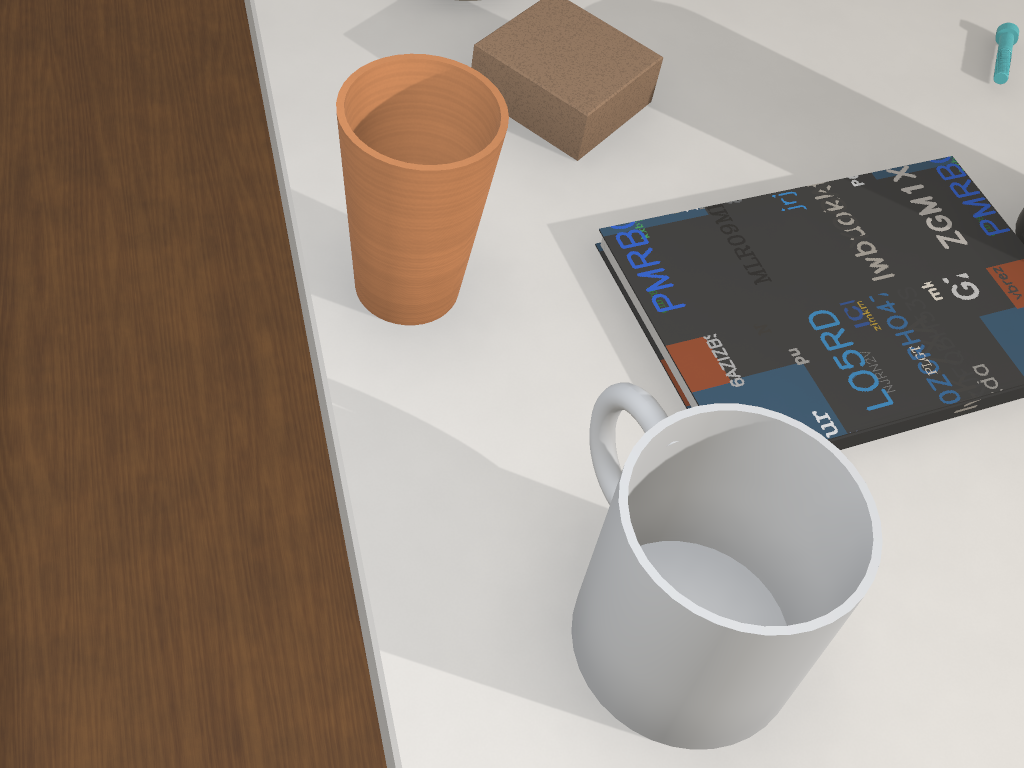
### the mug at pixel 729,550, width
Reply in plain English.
The span of the mug at pixel 729,550 from edge to edge is 9.1 centimetres.

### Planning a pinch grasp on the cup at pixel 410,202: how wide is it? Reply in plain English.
The breadth of the cup at pixel 410,202 is about 5.8 centimetres.

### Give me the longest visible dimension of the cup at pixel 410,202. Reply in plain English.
The maximum extent of the cup at pixel 410,202 is roughly 11.1 centimetres.

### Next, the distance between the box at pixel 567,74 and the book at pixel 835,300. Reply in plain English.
The book at pixel 835,300 lies at a distance from the box at pixel 567,74 of about 17.0 centimetres.

